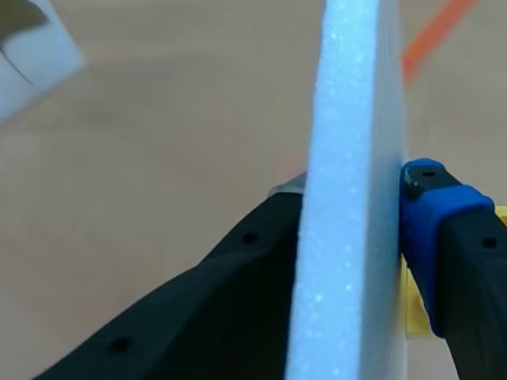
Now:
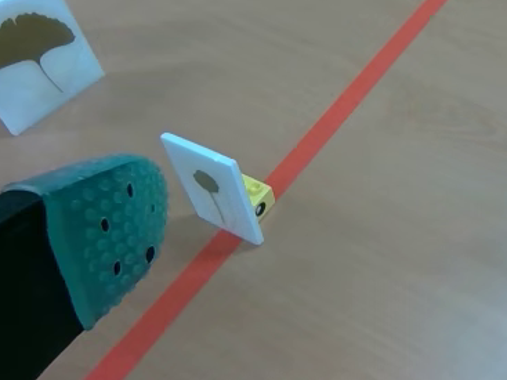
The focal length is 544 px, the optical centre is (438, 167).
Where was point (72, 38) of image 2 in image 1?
[44, 20]
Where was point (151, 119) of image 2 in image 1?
[134, 121]
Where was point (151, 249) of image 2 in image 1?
on the gripper
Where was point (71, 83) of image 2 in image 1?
[43, 75]
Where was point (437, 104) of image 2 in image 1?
[484, 109]
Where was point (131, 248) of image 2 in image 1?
on the gripper
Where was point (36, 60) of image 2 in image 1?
out of view
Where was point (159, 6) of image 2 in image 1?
out of view
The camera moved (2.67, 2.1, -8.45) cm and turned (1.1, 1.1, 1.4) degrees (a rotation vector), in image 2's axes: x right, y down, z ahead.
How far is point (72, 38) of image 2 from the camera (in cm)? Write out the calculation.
In image 1: (44, 20)
Lens distortion: too large to triangulate
Depth by eye ≈ 44.9 cm
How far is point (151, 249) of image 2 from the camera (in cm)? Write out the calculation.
In image 1: it moves with the camera, so can't triangulate
Depth by eye ≈ 10.8 cm
